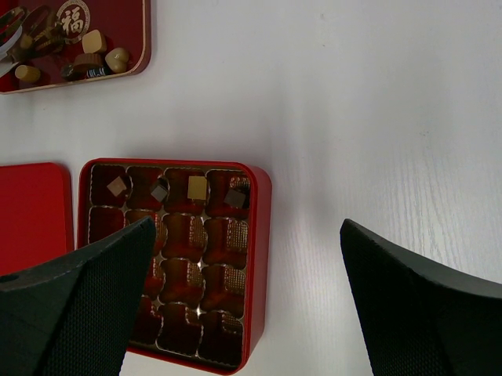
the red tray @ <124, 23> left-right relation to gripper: left
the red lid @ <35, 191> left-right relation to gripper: left
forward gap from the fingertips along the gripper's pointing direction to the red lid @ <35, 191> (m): 0.161
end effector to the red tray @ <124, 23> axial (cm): 29.0
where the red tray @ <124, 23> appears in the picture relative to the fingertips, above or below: above
